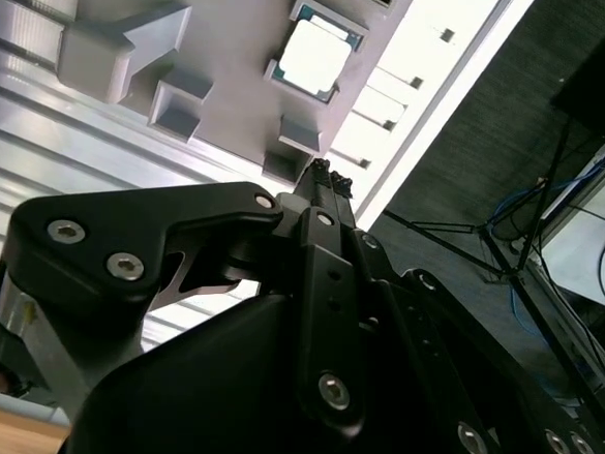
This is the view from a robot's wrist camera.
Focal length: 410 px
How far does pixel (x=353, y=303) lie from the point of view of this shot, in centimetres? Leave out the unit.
8.8
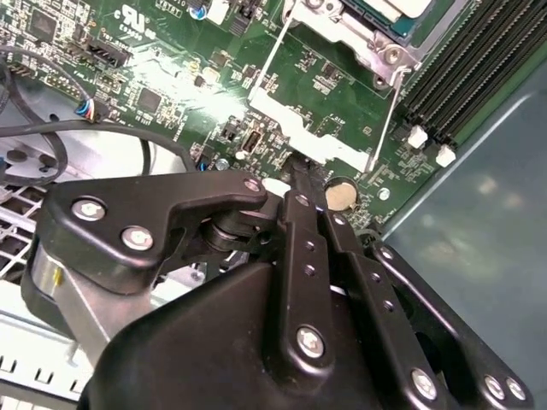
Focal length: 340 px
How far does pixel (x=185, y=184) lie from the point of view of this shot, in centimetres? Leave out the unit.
9.7
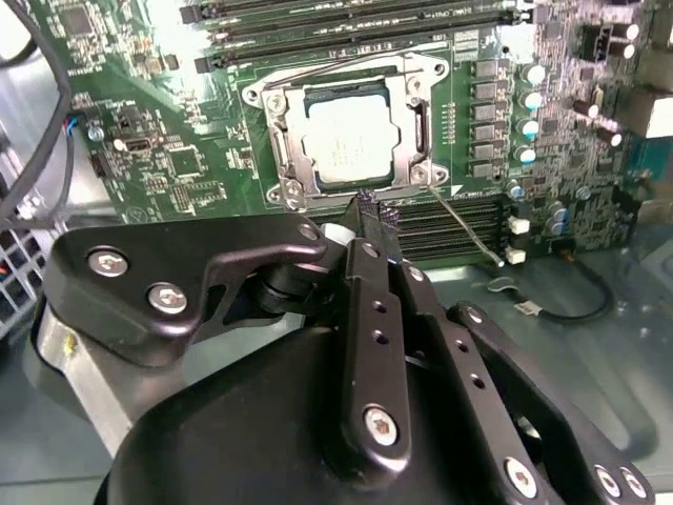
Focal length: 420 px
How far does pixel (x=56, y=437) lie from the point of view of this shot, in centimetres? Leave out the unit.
19.6
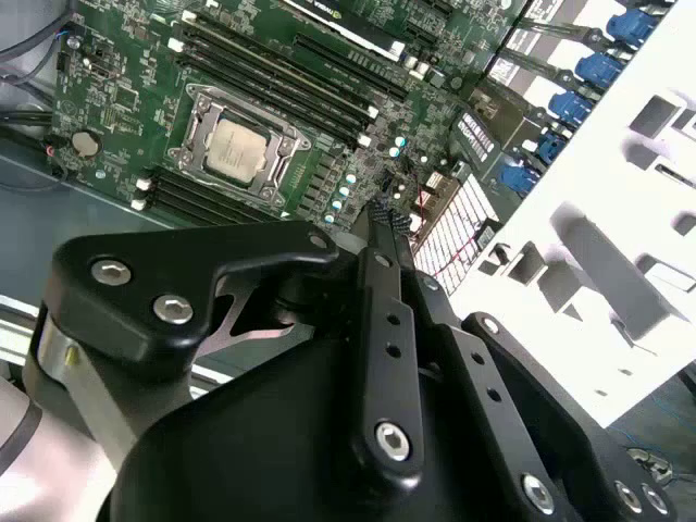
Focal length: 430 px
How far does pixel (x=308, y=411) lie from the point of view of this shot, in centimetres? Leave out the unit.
7.0
